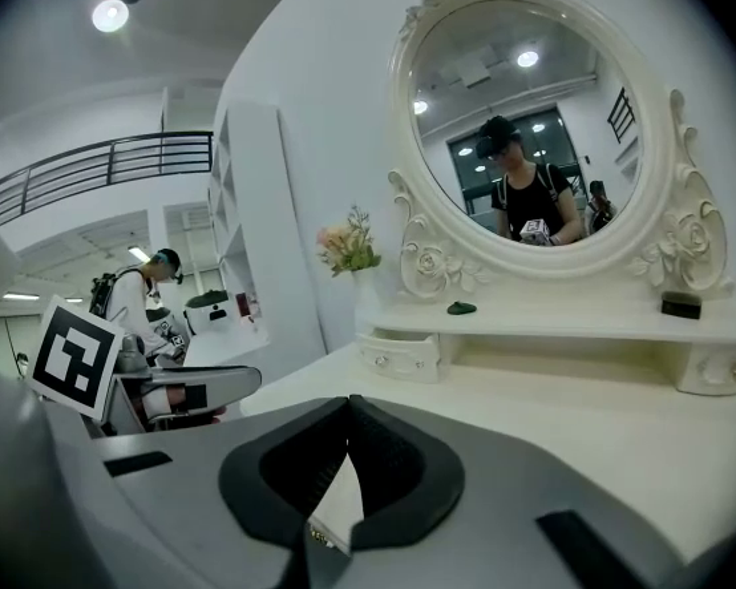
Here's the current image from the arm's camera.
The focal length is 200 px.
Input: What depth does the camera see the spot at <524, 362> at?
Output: ~296 millimetres
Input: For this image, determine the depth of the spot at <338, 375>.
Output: ~402 millimetres
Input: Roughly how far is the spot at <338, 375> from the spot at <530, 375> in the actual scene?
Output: ~353 millimetres
